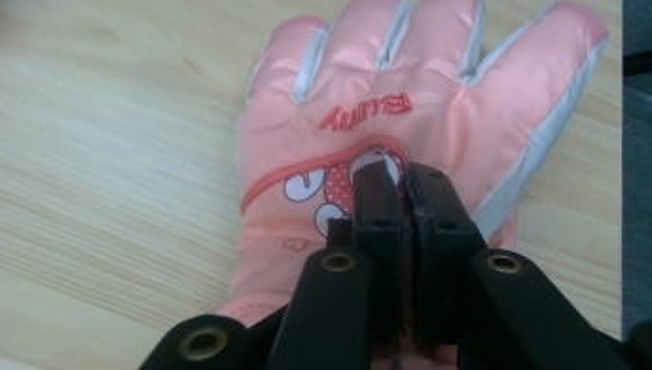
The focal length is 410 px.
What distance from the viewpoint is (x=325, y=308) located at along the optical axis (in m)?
0.061

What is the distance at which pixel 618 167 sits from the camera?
17.8 centimetres

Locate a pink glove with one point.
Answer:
(410, 67)

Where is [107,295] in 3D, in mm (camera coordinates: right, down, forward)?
(-67, 34, 131)

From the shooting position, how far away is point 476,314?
0.067 m

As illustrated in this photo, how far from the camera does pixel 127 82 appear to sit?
0.543 feet

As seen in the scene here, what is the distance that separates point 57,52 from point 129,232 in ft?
0.274

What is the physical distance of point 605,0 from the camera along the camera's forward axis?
231mm

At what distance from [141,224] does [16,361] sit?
48 mm

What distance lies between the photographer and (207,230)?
0.471ft

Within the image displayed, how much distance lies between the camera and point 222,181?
15.2 centimetres

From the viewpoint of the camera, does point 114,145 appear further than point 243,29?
No

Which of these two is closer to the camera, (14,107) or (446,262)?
(446,262)

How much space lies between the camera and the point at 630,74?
98.2cm

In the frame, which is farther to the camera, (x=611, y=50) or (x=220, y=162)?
(x=611, y=50)

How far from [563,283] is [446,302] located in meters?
0.100

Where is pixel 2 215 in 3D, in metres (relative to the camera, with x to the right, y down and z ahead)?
(-0.103, 0.010, 0.138)

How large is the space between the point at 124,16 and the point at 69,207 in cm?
8.8
